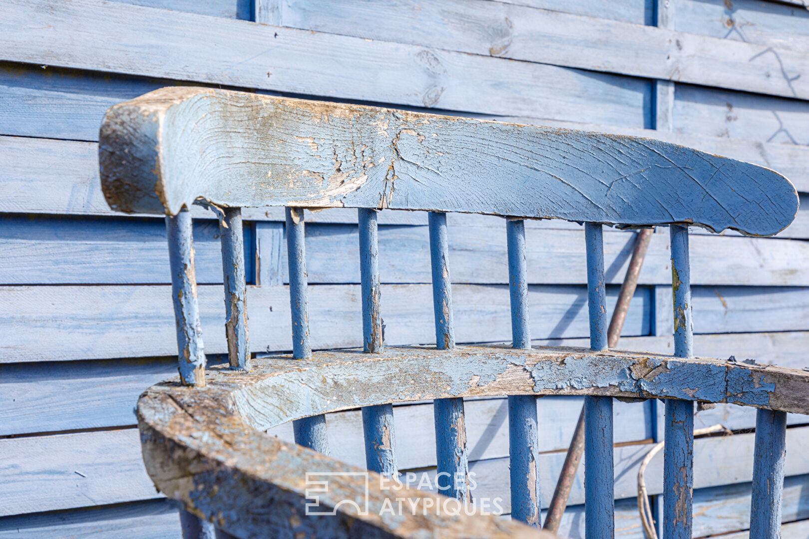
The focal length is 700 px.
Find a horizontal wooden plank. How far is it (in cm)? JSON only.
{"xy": [414, 165], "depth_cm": 46.3}
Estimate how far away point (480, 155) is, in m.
0.478
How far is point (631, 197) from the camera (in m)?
0.507
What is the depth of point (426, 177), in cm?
46.6
